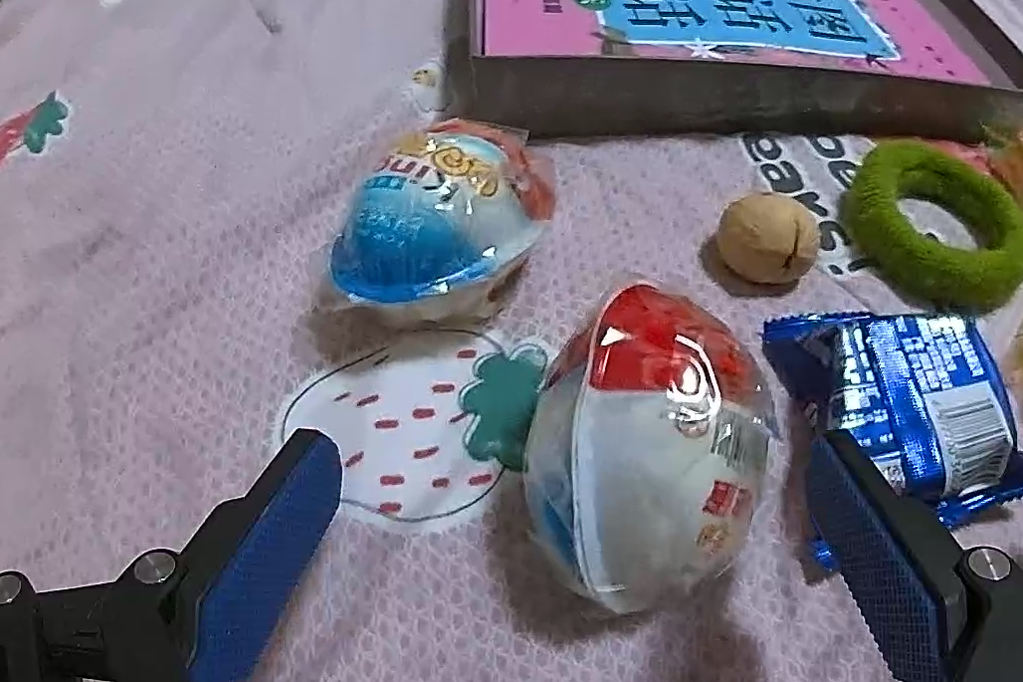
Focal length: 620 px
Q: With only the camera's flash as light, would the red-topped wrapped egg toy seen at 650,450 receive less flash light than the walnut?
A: no
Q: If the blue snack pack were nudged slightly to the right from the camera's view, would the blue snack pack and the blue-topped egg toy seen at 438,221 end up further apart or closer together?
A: further apart
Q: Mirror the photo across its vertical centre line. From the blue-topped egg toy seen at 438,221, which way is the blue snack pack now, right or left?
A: left
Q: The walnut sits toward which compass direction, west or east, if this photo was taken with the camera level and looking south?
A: west
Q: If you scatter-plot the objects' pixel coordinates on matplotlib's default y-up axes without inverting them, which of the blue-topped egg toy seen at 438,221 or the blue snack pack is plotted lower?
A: the blue-topped egg toy
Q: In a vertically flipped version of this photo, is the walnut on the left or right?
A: right
